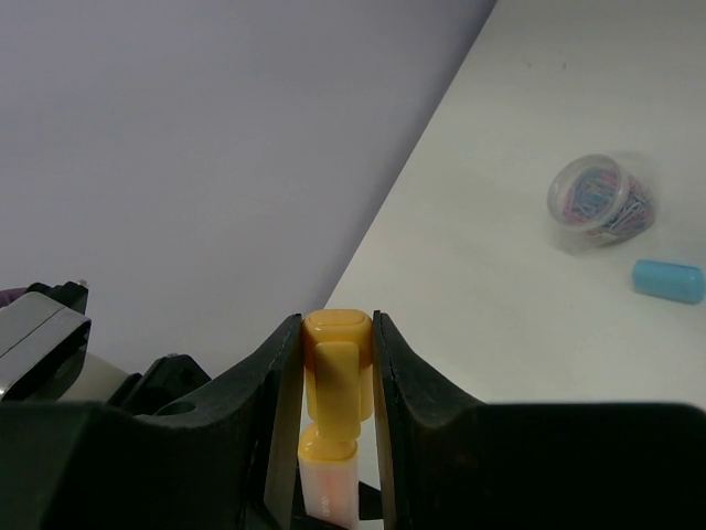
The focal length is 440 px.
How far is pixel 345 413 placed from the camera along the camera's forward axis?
145 millimetres

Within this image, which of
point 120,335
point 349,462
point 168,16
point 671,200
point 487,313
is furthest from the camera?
point 120,335

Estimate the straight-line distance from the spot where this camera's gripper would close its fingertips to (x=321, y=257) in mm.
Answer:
504

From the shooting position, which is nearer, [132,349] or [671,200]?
[671,200]

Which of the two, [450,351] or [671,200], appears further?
[450,351]

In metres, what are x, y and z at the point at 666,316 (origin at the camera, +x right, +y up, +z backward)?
(0.212, -0.033, -0.293)

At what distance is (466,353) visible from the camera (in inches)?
16.24

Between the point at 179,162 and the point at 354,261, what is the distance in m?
0.265

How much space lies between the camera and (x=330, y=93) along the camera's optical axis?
56.4cm

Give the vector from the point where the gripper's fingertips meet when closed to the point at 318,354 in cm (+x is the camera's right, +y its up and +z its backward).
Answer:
(-0.6, -0.7, 1.5)

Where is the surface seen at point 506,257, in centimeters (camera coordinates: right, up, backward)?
(14.6, 1.0, -41.9)

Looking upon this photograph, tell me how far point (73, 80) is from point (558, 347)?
53.6cm

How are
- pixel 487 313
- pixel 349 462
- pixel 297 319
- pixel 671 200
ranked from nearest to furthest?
pixel 297 319, pixel 349 462, pixel 671 200, pixel 487 313

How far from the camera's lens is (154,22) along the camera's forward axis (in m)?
0.461

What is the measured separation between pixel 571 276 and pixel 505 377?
0.100 metres

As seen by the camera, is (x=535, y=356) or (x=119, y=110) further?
(x=119, y=110)

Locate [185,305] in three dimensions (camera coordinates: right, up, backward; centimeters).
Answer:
(-23.1, -5.1, -59.3)

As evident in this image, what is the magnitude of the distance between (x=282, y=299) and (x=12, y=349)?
1.684 ft

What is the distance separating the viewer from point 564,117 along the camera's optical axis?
16.89 inches

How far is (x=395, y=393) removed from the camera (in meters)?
0.084

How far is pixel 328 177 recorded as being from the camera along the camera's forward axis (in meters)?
0.607

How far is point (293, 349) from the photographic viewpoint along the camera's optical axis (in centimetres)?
11.4

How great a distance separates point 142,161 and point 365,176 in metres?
0.291

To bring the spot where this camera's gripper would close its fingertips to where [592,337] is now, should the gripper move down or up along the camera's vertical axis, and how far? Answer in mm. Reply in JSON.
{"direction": "down", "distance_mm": 33}

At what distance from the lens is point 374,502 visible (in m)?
0.193

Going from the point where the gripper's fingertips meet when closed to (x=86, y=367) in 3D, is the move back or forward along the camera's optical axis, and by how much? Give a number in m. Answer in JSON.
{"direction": "forward", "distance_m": 0.031}

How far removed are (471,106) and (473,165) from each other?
0.097m
